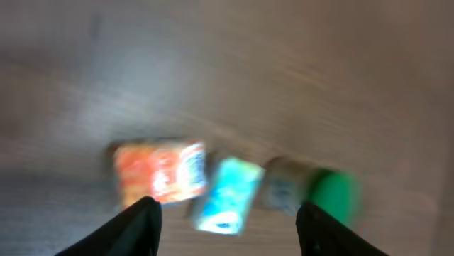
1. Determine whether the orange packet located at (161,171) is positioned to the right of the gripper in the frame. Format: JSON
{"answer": false}
